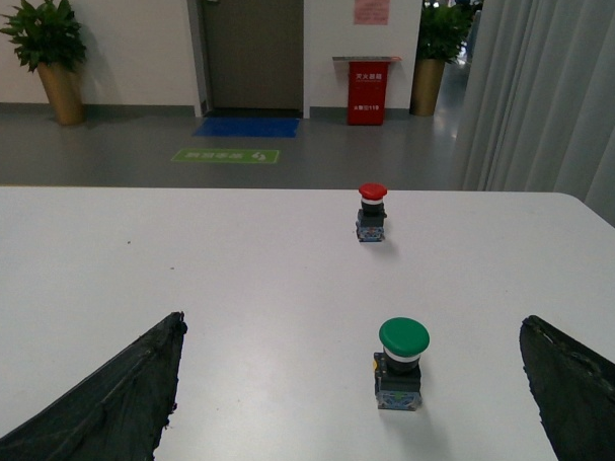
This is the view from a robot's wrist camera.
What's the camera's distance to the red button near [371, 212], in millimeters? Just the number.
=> 539
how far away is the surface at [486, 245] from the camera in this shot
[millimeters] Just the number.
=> 552
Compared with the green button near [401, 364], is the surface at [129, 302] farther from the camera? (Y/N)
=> Y.
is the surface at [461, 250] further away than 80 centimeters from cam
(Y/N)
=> N.
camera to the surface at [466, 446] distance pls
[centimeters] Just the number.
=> 30.2
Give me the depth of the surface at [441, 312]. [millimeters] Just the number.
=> 436
